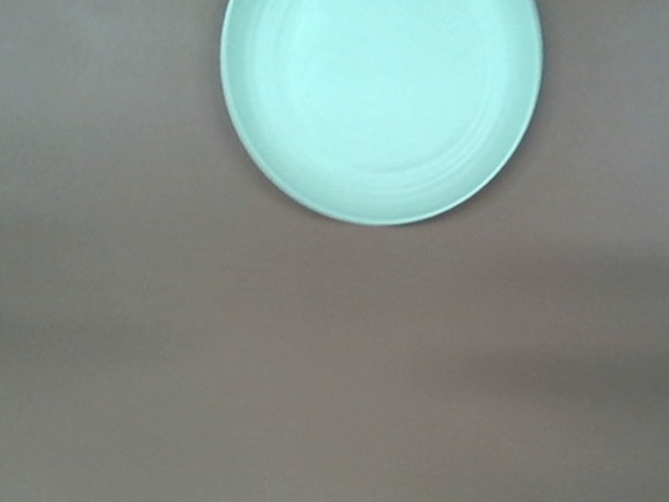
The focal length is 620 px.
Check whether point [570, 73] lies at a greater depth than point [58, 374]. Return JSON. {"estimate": false}
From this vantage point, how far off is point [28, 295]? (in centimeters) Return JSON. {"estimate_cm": 54.1}
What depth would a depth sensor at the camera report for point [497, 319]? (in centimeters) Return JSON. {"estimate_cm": 49.9}
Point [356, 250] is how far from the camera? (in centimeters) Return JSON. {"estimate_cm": 50.1}
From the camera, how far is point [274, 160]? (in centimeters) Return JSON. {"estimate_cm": 47.9}
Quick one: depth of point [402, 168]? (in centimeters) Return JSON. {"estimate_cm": 47.8}
